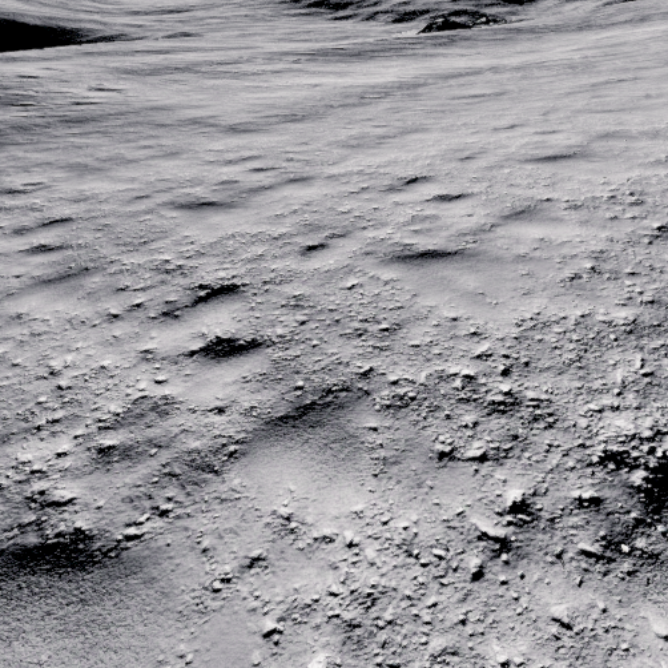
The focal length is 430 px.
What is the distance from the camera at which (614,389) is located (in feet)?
9.51

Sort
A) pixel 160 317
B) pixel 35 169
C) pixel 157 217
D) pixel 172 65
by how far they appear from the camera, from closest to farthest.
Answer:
pixel 160 317, pixel 157 217, pixel 35 169, pixel 172 65

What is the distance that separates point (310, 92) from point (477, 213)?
14161 mm

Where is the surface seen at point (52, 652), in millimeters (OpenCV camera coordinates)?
(-1319, 1501, 2048)

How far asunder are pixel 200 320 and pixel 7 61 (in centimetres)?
6725

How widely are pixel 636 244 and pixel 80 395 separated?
556 cm

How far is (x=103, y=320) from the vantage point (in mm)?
4521

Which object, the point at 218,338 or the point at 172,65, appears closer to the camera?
the point at 218,338

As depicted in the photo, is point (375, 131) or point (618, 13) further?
point (618, 13)

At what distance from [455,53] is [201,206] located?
96.6 feet

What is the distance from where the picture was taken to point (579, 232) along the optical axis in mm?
4798

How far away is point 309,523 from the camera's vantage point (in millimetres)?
2412

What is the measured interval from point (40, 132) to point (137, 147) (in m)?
4.06

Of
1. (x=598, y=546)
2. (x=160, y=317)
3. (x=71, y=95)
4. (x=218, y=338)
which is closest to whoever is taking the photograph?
(x=598, y=546)

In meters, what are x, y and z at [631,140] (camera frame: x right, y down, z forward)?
(5.30, -3.44, 7.39)

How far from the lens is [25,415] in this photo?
11.3 feet

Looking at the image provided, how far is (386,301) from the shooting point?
4.14 metres

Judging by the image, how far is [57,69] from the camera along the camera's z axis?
23092mm

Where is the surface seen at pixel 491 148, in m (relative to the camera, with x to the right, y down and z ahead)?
(3.03, -3.54, 8.04)

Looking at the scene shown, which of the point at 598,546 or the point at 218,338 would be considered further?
the point at 218,338

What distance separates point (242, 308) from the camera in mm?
4370

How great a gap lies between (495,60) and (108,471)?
28479 mm

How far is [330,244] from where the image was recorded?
5.35 metres
